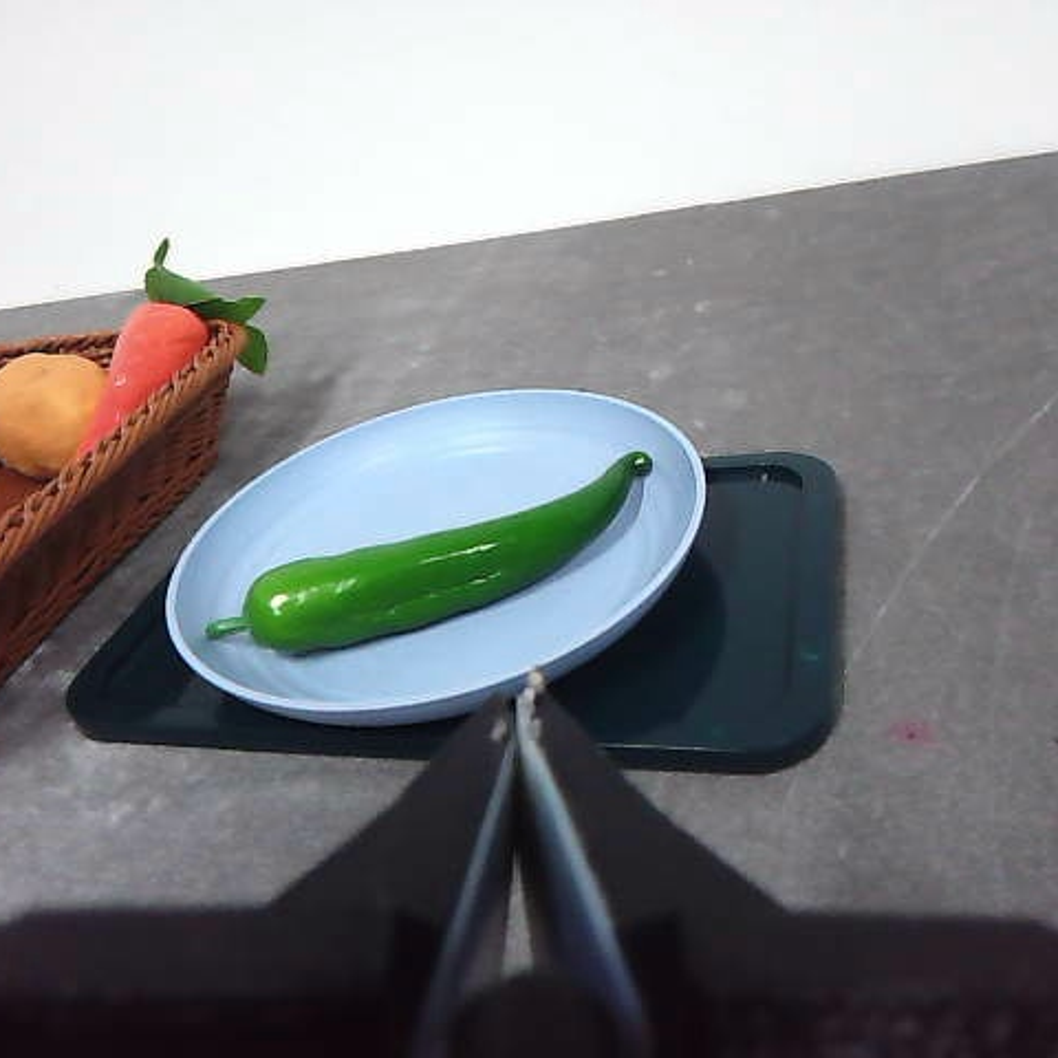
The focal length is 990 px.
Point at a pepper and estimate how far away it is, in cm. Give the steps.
Pixel: (433, 565)
Opposite edges: (425, 534), (451, 615)
Span in the image = √((451 − 425)² + (615 − 534)²) = 85 px
Real span ≈ 3.0 cm
Depth = focal length × real span / span in the image = 990 × 3.0 / 85 = 34.9 cm
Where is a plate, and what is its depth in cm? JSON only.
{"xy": [369, 497], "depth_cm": 42.9}
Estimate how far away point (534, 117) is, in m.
0.704
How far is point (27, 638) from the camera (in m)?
0.392
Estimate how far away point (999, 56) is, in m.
0.625
